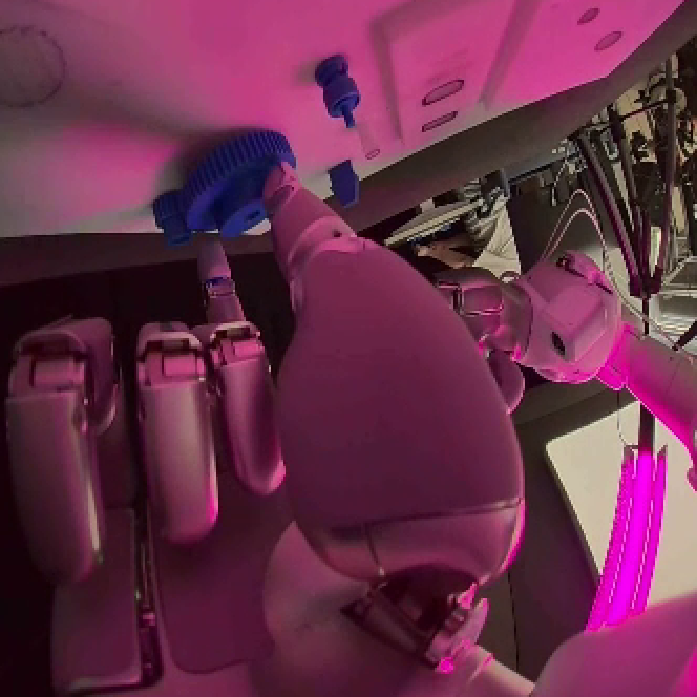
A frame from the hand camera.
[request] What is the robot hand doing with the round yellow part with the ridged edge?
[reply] The ridged part is blue, not yellow; the fingers are touching it.
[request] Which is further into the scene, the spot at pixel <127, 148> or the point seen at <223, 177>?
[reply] The point seen at <223, 177>
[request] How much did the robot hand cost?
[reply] The photo can't show what the robot hand cost.
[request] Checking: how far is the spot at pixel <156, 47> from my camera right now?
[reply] Approximately 1.7 inches
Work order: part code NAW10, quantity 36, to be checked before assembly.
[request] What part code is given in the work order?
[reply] The part code in the work order is NAW10.
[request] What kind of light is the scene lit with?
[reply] Pink or magenta light
